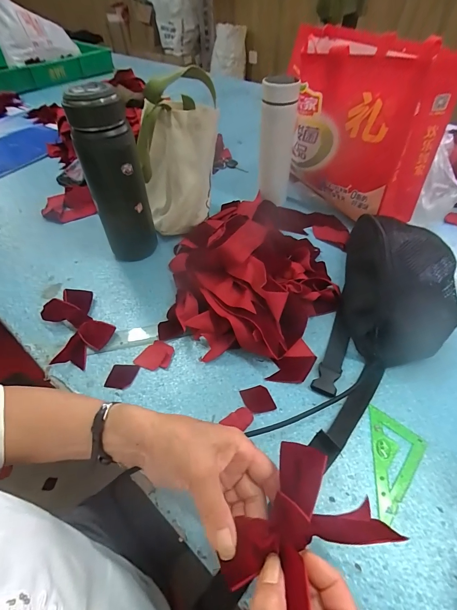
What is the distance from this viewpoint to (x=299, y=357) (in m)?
0.41

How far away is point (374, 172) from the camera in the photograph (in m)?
0.52

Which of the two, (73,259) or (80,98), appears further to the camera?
(73,259)

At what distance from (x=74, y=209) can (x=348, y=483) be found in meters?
0.69

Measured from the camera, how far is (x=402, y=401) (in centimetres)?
37.1

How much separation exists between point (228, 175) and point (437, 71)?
18.15 inches

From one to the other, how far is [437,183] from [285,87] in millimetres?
336

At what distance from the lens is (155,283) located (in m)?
0.51

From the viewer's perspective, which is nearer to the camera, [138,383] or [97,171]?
[138,383]

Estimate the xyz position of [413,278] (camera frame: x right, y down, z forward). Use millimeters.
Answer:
(240, -34, 406)

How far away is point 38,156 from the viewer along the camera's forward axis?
0.85 m

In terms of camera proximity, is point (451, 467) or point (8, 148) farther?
point (8, 148)

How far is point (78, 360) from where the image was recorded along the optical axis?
0.41 metres

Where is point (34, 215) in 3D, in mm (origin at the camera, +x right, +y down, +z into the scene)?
(-415, -191, 666)

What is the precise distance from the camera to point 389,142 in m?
0.48

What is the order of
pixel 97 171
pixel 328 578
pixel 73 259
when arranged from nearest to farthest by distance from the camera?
pixel 328 578
pixel 97 171
pixel 73 259

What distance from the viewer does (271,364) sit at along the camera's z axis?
0.41 m

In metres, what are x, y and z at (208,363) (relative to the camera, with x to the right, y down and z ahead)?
(-0.027, 0.077, 0.409)

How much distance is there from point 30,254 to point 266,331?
479mm

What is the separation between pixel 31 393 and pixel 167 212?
1.205 feet

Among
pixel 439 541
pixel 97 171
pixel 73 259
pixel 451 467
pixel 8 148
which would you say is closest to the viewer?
pixel 439 541

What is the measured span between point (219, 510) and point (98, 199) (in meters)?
0.44

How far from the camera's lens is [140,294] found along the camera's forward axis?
497 millimetres
